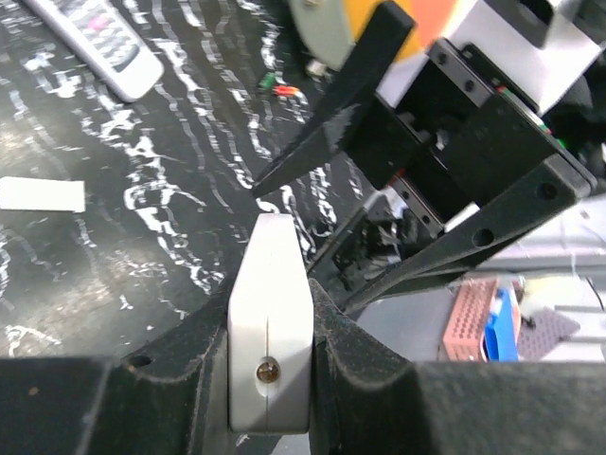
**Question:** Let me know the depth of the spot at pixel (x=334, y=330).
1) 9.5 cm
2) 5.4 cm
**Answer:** 1) 9.5 cm

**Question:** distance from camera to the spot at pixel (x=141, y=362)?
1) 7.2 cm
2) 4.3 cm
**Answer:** 1) 7.2 cm

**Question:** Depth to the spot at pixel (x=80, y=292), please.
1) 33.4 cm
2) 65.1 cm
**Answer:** 1) 33.4 cm

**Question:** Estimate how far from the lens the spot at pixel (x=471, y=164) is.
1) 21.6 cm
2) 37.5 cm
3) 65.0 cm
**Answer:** 1) 21.6 cm

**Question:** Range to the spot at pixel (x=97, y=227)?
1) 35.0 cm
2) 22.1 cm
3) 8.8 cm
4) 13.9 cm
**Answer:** 1) 35.0 cm

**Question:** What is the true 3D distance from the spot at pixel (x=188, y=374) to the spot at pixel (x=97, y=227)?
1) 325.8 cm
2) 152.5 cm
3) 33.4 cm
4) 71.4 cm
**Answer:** 3) 33.4 cm

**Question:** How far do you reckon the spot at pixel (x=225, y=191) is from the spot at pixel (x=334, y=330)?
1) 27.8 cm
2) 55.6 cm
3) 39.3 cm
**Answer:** 3) 39.3 cm

